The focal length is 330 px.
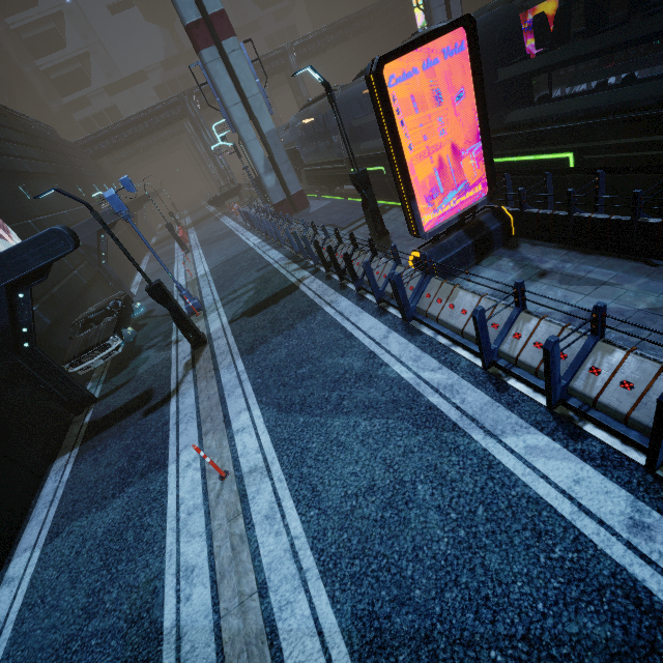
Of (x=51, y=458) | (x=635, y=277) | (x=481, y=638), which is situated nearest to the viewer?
(x=481, y=638)

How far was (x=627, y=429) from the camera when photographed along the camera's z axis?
4.04 metres

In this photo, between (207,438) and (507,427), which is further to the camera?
(207,438)

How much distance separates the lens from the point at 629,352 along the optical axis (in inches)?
164

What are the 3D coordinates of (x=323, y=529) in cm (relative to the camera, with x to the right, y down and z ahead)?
(-11, 282, 472)

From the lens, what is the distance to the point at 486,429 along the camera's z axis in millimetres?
4934

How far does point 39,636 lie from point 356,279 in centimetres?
935

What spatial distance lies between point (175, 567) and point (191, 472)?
177 cm

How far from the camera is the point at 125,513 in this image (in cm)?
652

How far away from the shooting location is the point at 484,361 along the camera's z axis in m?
5.64

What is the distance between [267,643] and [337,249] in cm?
1019

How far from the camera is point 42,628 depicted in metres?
5.26

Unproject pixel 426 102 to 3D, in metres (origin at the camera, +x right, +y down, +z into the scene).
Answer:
(3.09, -7.48, 10.80)

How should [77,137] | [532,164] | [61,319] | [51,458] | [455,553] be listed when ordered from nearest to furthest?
[455,553], [532,164], [51,458], [61,319], [77,137]

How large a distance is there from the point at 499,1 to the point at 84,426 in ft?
143

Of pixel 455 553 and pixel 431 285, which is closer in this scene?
pixel 455 553

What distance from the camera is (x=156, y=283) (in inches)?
391

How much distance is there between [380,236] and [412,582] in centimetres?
1056

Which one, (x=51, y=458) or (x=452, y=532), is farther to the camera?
(x=51, y=458)

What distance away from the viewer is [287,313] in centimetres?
1065

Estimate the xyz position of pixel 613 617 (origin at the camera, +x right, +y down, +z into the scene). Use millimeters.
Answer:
(2583, 2621, 3033)

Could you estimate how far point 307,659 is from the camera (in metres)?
3.67

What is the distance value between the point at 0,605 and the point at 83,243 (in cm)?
1837
